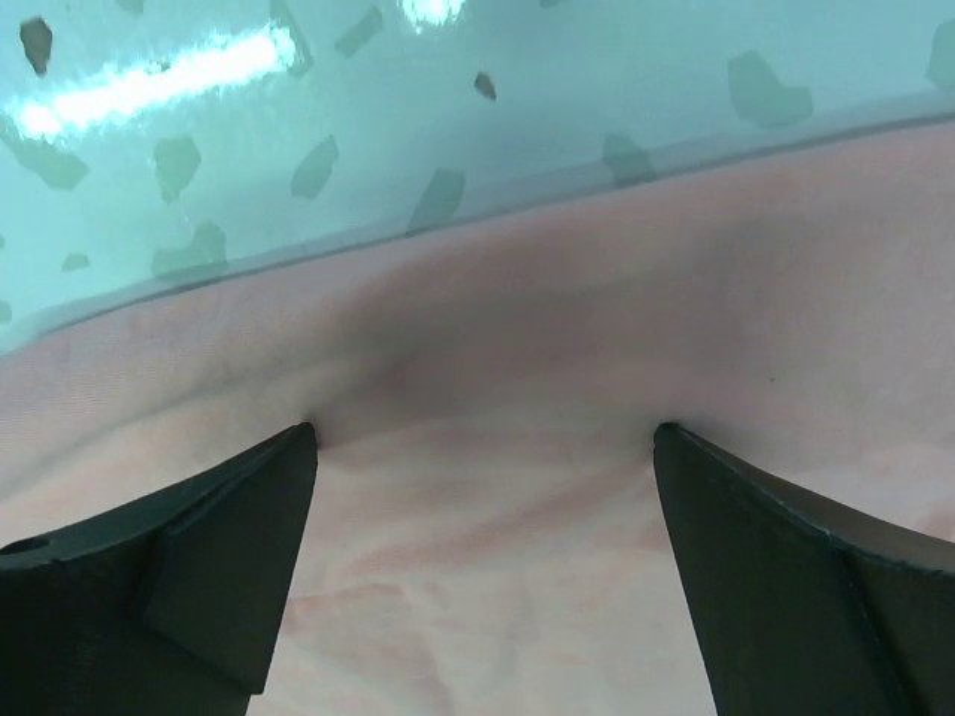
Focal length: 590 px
**Question:** I need to know whether the pink cloth located at <485, 373> is less than 3.5 centimetres from the hand's fingertips.
**Answer:** yep

